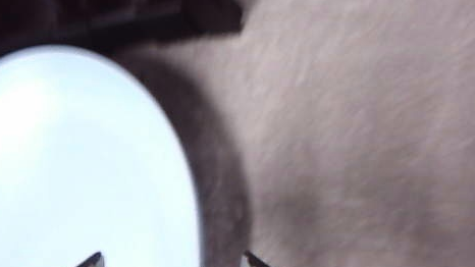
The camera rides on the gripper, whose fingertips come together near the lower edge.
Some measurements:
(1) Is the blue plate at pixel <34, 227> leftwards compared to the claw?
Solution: Yes.
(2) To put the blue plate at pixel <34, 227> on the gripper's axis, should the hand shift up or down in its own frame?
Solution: Down.
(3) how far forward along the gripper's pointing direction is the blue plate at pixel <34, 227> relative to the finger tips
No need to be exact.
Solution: 10 cm.
